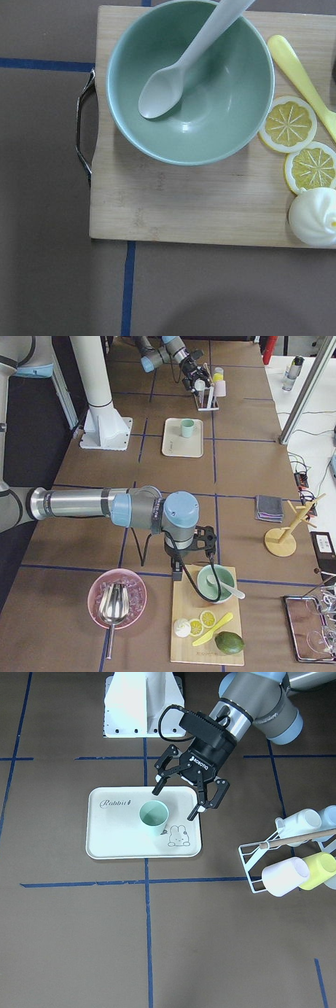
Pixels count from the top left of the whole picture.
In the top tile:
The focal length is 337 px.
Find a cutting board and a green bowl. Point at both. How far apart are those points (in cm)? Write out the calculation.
Cutting board: pixel (156, 211), depth ≈ 34.9 cm
Green bowl: pixel (190, 81), depth ≈ 32.6 cm
Difference in the image plane ≈ 13.3 cm
Depth difference = 34.9 − 32.6 = 2.3 cm
Total distance = √(difference in the image plane² + depth difference²) = √(13.3² + 2.3²) = 13.5 cm
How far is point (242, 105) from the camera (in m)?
0.300
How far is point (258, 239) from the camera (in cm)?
35.1
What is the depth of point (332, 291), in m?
0.360
